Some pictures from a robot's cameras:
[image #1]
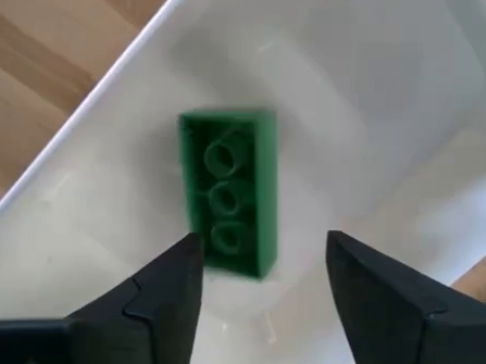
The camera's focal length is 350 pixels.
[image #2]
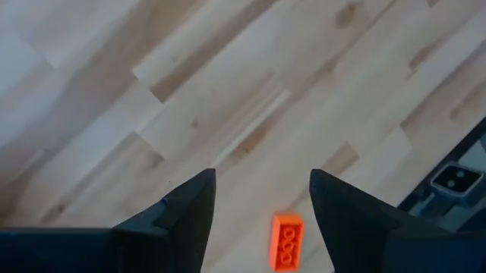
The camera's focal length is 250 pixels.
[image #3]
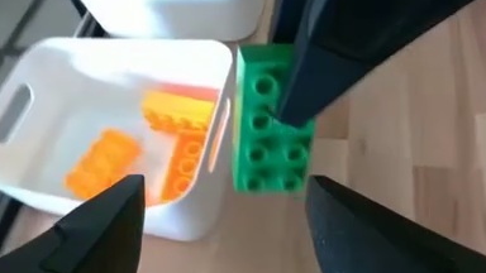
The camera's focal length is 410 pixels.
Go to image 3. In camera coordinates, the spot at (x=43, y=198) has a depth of 0.29 metres.
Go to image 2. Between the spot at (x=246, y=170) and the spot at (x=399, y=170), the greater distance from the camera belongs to the spot at (x=399, y=170).
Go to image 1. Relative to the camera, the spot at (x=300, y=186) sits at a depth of 0.17 metres.
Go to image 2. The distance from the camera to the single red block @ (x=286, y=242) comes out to 0.29 metres.
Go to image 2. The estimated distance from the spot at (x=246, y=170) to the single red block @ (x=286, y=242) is 0.10 metres.
